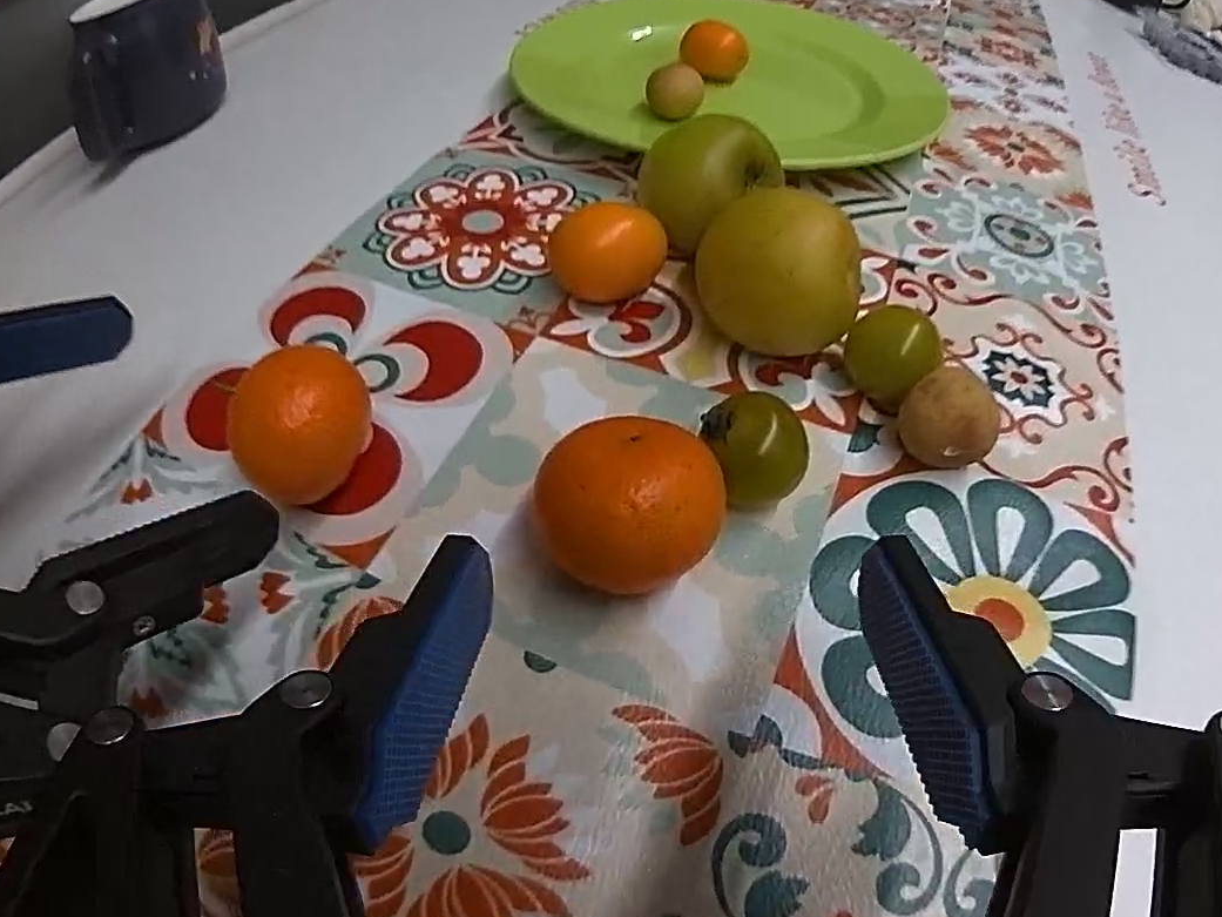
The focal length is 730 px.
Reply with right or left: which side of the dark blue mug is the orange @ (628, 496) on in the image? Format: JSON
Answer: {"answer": "right"}
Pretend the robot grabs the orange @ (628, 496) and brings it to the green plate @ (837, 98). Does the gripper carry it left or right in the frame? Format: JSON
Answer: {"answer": "right"}
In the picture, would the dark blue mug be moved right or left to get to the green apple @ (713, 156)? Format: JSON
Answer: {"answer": "right"}
